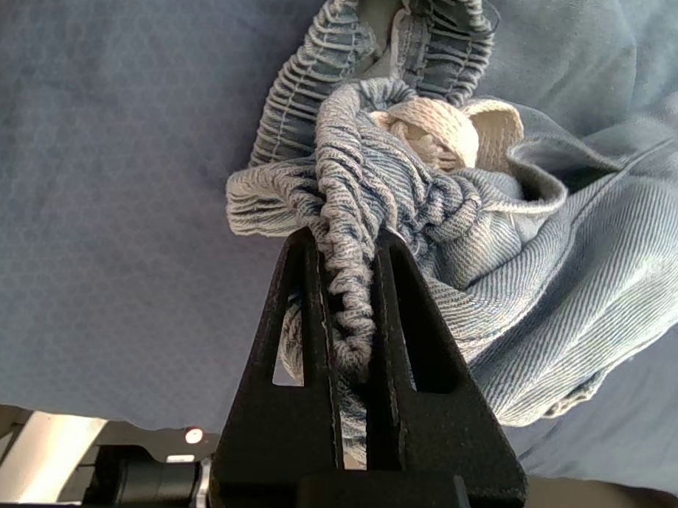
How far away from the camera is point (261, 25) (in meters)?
0.221

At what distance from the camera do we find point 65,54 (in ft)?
0.631

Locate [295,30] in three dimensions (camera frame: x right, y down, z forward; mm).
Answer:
(-22, -108, 230)

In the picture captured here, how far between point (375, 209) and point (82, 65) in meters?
0.152

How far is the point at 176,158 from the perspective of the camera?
0.219m

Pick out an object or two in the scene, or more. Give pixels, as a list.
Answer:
- cream drawstring (433, 133)
- gathered waistband (344, 280)

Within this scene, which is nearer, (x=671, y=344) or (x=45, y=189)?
(x=45, y=189)

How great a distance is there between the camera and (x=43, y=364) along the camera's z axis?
230 millimetres

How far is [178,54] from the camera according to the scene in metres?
0.207

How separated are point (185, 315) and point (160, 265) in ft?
0.105

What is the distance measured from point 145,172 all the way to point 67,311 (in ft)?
0.261

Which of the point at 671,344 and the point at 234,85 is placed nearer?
the point at 234,85

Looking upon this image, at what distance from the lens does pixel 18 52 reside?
0.627ft

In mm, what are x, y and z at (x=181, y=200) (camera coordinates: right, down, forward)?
(-77, -26, 225)

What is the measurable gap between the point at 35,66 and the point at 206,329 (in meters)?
0.149

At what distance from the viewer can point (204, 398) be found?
0.279 m

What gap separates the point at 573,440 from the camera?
1.845ft
